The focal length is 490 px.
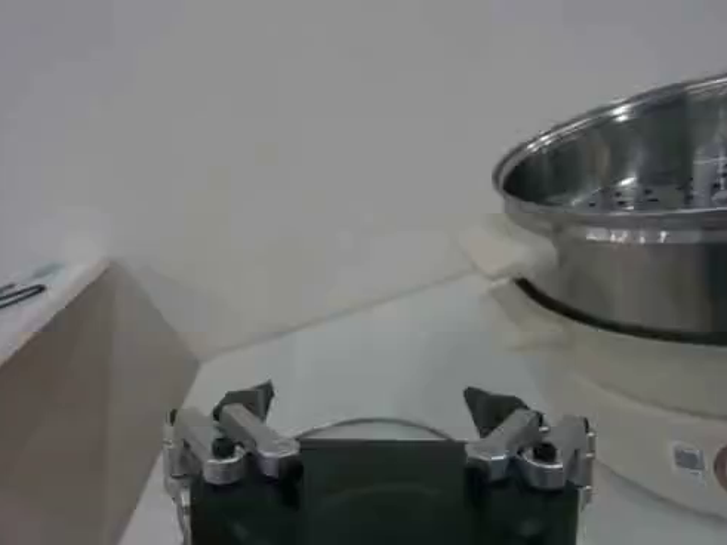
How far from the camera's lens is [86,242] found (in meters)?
0.71

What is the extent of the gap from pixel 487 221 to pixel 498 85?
361 mm

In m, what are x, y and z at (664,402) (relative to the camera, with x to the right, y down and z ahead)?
(0.174, 0.075, 0.288)

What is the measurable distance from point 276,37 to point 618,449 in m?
0.58

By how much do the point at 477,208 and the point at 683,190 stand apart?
11.81 inches

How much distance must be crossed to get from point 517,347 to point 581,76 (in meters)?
0.46

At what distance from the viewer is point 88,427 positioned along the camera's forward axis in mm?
836

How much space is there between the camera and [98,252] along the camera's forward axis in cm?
71.7

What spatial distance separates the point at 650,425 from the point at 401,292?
1.503 feet

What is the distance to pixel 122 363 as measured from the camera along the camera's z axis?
0.79 m

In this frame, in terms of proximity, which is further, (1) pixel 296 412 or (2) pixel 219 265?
(2) pixel 219 265

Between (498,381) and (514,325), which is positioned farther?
(498,381)

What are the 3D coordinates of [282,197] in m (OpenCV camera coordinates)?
(-0.116, -0.106, 0.688)

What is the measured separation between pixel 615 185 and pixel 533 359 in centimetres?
18.9

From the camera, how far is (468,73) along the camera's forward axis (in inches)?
24.86

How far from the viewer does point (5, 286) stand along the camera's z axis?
0.72 m

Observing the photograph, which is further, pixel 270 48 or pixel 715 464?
pixel 270 48

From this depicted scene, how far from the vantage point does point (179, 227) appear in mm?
705

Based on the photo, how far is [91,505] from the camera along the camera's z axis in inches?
35.44

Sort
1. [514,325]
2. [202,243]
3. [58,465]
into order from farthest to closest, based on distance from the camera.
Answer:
[58,465]
[202,243]
[514,325]

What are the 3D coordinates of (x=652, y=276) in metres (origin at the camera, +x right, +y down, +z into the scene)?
(0.143, 0.002, 0.246)

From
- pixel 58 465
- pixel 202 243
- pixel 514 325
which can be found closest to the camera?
pixel 514 325

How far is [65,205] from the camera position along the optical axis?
691mm
